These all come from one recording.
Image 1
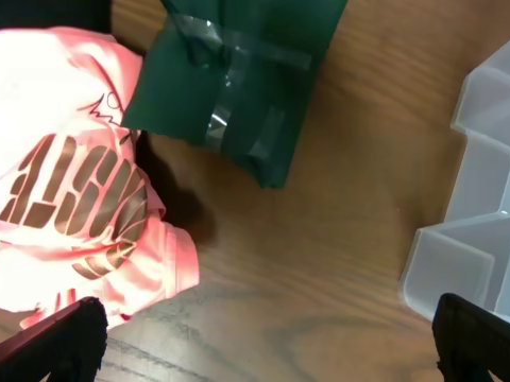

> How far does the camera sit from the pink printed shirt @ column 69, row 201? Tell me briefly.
Somewhere near 22.2cm.
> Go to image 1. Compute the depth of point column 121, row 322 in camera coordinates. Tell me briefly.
It's 25.2cm away.
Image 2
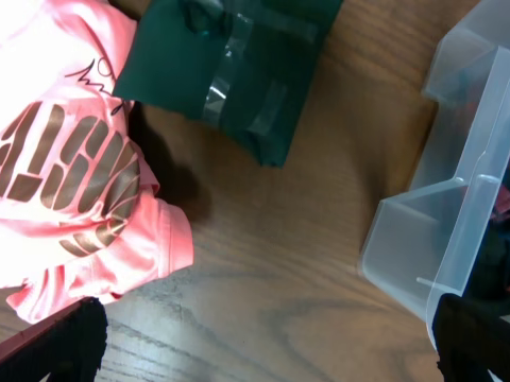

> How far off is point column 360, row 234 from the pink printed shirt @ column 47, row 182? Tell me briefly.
The distance is about 23.1cm.
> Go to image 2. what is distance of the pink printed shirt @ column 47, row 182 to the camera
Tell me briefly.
The depth is 20.8cm.
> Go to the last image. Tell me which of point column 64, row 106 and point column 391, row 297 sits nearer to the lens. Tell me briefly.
Point column 64, row 106 is nearer the lens.
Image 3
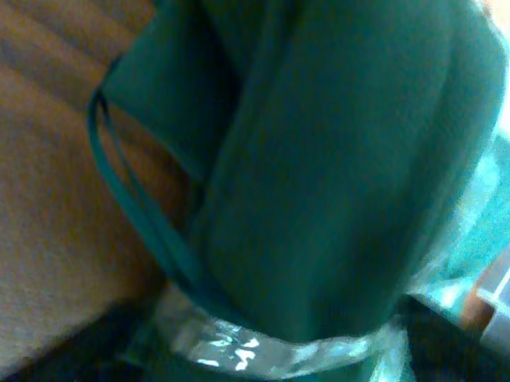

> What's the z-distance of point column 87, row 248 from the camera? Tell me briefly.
Looks like 9.1cm.
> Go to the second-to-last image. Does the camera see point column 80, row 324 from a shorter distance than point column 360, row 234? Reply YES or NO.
YES
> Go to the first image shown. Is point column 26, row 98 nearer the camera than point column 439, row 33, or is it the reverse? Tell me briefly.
Point column 26, row 98 sits closer.
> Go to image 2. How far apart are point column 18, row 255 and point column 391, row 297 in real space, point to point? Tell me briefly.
Approximately 27.7cm.
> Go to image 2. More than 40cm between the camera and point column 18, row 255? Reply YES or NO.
NO
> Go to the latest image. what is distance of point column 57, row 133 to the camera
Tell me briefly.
Maybe 8.0cm.
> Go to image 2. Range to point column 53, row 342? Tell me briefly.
It's roughly 7.4cm from the lens.
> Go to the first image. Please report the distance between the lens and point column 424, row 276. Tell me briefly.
That's 28.7cm.
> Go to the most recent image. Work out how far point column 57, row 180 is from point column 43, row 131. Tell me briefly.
About 1.2cm, straight-line.
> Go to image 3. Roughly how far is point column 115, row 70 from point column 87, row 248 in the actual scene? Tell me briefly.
Just about 4.5cm.
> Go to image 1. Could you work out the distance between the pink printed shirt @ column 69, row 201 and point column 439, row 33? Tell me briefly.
It's about 35.3cm.
